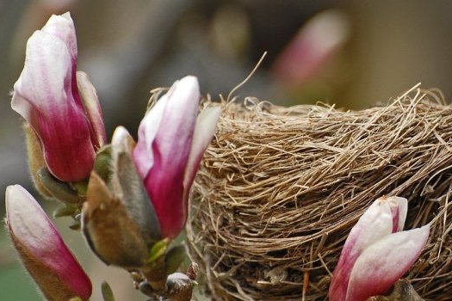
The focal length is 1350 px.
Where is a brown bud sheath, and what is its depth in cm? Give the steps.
Pixel: (120, 211)
Edge pixels: (116, 129), (123, 267)
Span in pixels = √((123 − 116)² + (267 − 129)²) = 138 px
Actual span ≈ 4.1 cm
Distance = focal length × actual span / span in pixels = 1350 × 4.1 / 138 = 40.1 cm
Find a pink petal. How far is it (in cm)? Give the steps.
Pixel: (168, 151)
Edge pixels: (163, 234), (175, 82)
Span in pixels = √((175 − 163)² + (234 − 82)²) = 152 px
Actual span ≈ 4.6 cm
Distance = focal length × actual span / span in pixels = 1350 × 4.6 / 152 = 40.9 cm
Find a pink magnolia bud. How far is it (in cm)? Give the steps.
Pixel: (59, 101)
Edge pixels: (46, 23), (75, 180)
Span in pixels = √((75 − 46)² + (180 − 23)²) = 160 px
Actual span ≈ 5.0 cm
Distance = focal length × actual span / span in pixels = 1350 × 5.0 / 160 = 42.2 cm
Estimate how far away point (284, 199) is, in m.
0.466
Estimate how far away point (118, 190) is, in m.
0.400
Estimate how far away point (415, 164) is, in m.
0.467
